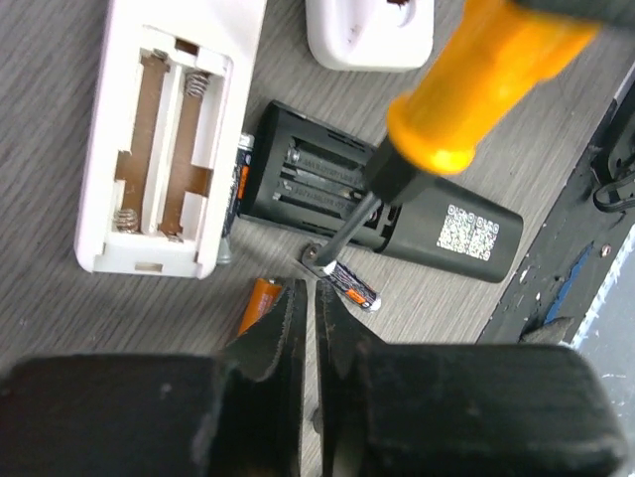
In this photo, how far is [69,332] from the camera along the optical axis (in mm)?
114

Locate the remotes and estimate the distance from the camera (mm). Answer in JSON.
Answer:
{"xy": [271, 177], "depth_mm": 125}

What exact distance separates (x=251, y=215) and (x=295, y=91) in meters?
0.046

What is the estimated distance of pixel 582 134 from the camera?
0.796 feet

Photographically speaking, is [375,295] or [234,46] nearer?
[234,46]

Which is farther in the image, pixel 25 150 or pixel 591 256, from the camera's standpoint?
pixel 591 256

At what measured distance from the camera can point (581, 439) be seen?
30 millimetres

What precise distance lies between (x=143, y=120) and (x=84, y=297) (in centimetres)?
5.5

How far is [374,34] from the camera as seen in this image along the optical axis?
12.4 cm

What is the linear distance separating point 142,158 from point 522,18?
8.9cm

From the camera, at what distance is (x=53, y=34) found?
0.318ft

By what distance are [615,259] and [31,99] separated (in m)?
0.374

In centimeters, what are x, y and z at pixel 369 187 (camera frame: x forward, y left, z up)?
(8.4, -1.1, 1.1)

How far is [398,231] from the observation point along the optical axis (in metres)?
0.157

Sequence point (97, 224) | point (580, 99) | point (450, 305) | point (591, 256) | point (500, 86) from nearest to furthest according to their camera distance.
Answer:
point (500, 86) → point (97, 224) → point (450, 305) → point (580, 99) → point (591, 256)

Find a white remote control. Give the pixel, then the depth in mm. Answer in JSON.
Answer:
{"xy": [149, 149], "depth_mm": 102}

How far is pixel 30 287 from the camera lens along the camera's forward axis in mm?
106

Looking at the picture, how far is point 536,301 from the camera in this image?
0.849 ft

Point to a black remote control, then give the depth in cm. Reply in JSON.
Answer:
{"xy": [417, 224], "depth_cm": 16.2}

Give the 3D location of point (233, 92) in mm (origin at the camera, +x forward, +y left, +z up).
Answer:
(105, 23, 40)
